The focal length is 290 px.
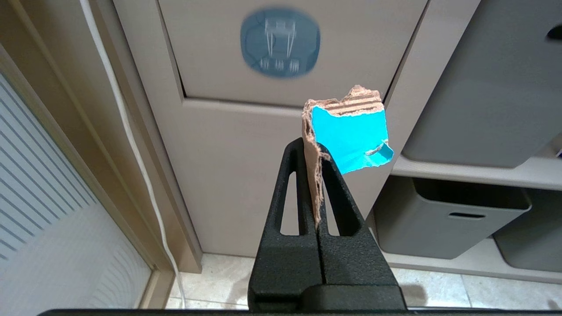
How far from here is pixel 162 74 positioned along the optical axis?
0.394 meters

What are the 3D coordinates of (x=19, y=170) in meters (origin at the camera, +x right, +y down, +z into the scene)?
(-0.300, 0.010, 0.327)

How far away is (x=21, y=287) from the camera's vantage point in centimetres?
34.7

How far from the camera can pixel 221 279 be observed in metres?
0.824

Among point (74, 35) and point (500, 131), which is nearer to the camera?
point (74, 35)

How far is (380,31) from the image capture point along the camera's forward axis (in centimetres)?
33.5

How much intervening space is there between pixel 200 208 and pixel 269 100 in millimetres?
347

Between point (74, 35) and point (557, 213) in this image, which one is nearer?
point (74, 35)

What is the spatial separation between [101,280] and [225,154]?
0.316 meters

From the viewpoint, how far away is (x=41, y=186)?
36.0 cm

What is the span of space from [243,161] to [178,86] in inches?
6.81

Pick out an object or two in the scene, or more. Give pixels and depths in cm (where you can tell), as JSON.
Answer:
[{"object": "torn teal cardboard scrap", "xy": [349, 140]}, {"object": "blue oval sticker", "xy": [279, 42], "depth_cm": 35.6}]

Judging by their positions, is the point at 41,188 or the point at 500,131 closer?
the point at 41,188

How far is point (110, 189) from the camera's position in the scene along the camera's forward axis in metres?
0.483

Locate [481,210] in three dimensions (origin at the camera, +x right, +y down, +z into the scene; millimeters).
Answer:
(439, 107, 618)

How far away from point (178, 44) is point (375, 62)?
25.6 cm

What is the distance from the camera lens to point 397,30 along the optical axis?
1.088 ft

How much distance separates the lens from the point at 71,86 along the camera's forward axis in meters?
0.357
